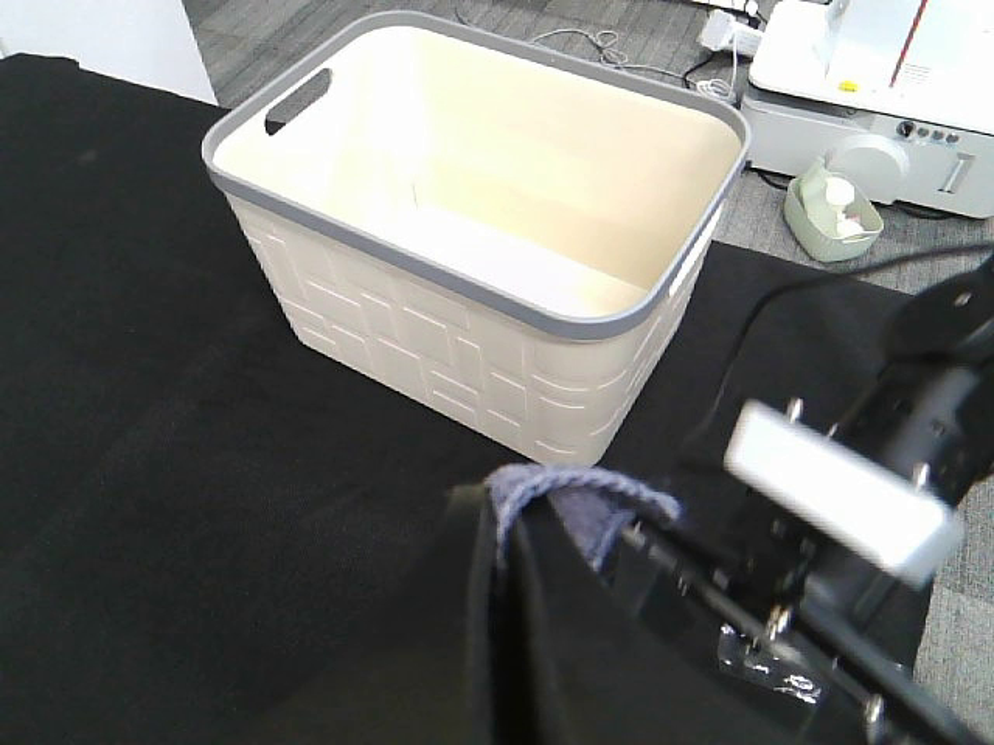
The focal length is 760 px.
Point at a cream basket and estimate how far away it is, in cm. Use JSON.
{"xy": [468, 309], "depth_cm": 51.3}
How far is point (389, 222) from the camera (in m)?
0.797
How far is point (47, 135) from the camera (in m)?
0.922
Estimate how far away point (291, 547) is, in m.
0.584
